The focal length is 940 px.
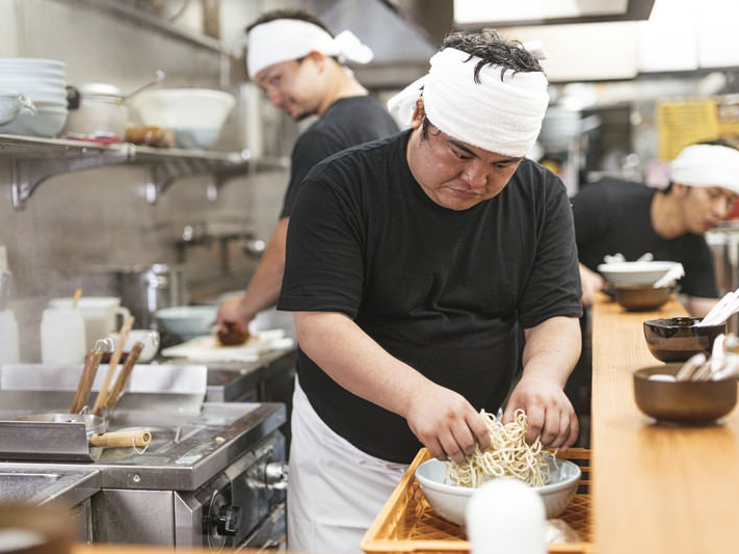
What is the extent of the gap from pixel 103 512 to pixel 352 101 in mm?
1646

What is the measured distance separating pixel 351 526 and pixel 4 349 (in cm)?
115

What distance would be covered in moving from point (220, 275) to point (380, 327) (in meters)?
2.83

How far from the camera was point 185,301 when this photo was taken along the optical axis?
371 centimetres

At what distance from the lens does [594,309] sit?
293 cm

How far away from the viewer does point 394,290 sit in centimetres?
202

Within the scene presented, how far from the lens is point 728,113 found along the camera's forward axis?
592cm

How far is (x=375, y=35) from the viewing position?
4828 mm

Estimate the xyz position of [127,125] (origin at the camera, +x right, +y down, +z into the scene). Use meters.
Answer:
(-0.83, -0.52, 3.23)

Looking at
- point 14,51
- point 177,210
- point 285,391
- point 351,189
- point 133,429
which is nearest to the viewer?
point 351,189

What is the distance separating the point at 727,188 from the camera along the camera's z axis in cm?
371

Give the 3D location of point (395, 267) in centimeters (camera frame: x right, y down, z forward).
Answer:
(6, -2, 201)

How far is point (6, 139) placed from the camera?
220 cm

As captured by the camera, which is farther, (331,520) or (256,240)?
(256,240)

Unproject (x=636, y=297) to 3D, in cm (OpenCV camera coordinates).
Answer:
(77, 6, 272)

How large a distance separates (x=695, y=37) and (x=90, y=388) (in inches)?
153

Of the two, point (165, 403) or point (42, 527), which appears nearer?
point (42, 527)

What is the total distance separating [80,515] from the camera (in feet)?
6.46

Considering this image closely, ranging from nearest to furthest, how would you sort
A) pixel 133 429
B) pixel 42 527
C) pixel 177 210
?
1. pixel 42 527
2. pixel 133 429
3. pixel 177 210

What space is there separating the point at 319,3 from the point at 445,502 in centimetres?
444

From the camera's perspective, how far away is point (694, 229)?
374cm

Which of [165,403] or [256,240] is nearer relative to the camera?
[165,403]

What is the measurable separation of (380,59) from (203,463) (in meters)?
3.26
